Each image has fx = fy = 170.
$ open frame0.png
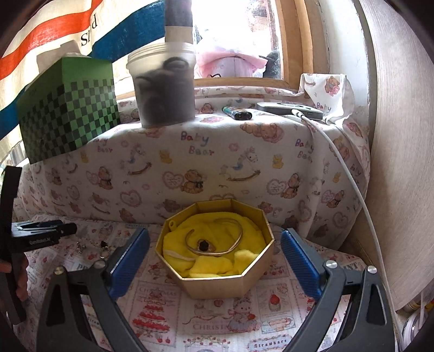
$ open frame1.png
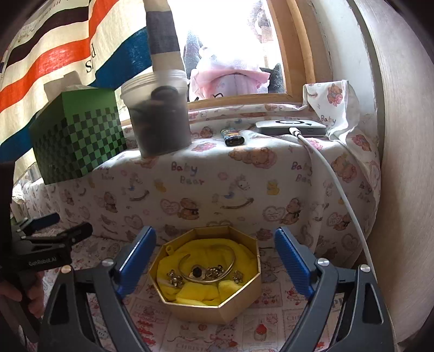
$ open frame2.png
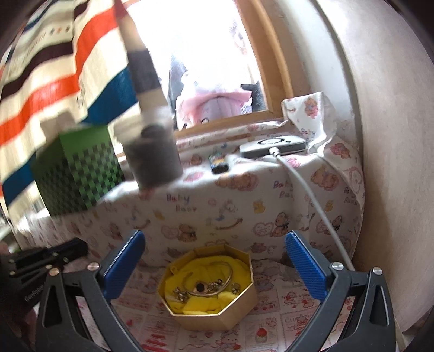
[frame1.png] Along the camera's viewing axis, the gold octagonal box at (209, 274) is 170 millimetres out.
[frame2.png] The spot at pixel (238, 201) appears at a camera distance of 197 millimetres.
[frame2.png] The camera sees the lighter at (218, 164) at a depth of 215 millimetres.
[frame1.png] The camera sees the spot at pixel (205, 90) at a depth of 337 millimetres.
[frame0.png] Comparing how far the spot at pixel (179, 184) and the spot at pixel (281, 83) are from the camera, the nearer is the spot at pixel (179, 184).
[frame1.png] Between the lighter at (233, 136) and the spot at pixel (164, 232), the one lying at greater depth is the spot at pixel (164, 232).
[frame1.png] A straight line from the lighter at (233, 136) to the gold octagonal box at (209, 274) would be 160 millimetres long.
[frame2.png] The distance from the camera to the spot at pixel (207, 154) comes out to 291 millimetres.
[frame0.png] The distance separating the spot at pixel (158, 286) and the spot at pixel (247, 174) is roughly 167 millimetres.
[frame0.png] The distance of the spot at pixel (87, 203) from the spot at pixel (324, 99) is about 446 millimetres.
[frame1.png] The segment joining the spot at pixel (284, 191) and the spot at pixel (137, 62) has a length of 278 millimetres.
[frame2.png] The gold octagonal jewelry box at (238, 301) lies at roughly 133 millimetres from the camera.
